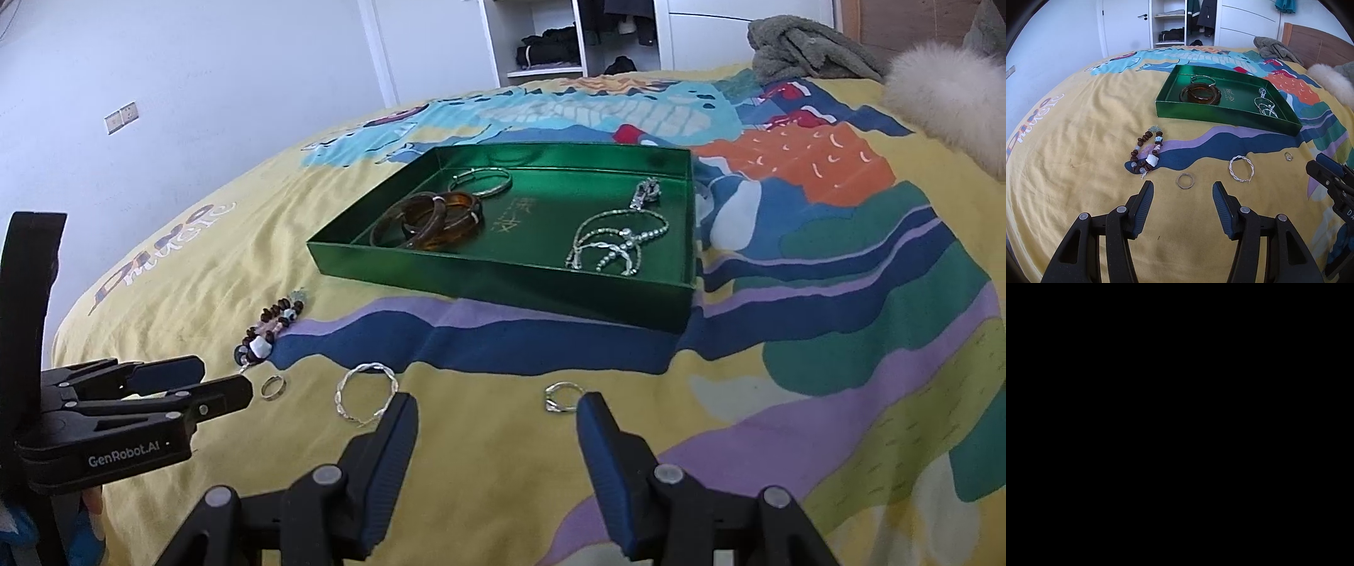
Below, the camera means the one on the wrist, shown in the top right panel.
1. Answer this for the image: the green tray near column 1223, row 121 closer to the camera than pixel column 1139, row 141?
no
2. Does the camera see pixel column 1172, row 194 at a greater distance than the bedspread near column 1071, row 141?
no
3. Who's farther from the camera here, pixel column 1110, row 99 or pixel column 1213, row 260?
pixel column 1110, row 99
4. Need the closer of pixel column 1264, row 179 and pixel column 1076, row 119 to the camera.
pixel column 1264, row 179
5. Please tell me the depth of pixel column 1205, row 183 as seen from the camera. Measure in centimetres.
roughly 16.1cm
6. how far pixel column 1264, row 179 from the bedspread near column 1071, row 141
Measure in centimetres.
roughly 34.1cm
